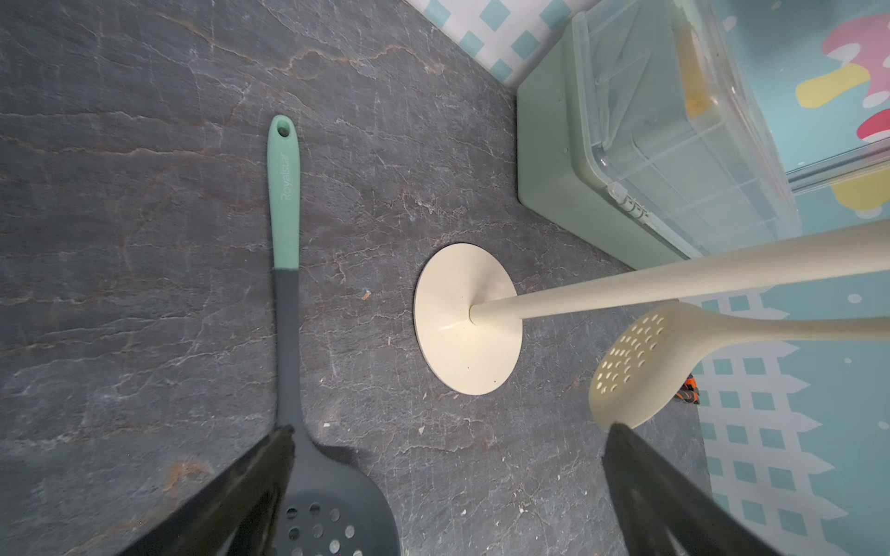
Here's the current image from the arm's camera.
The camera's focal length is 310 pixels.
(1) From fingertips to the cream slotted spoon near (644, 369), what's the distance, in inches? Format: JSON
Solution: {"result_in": 5.8}
